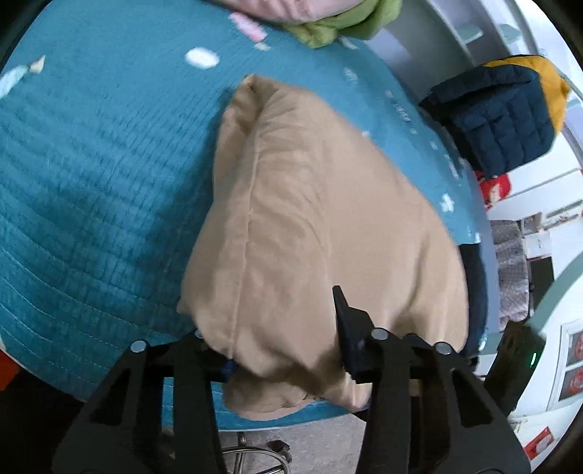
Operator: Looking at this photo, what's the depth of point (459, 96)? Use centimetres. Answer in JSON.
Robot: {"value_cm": 54.8}
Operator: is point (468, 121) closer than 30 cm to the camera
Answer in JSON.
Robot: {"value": false}
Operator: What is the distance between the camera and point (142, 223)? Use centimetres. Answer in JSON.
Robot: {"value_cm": 13.4}
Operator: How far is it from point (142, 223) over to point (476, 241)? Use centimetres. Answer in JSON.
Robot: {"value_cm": 120.4}
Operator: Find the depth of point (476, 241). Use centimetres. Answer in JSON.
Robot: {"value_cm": 80.8}
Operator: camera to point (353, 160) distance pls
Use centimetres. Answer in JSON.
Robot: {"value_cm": 18.3}
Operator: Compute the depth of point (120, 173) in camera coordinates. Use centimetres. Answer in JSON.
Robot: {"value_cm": 12.8}
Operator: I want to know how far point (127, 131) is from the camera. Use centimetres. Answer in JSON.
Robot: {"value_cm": 13.4}
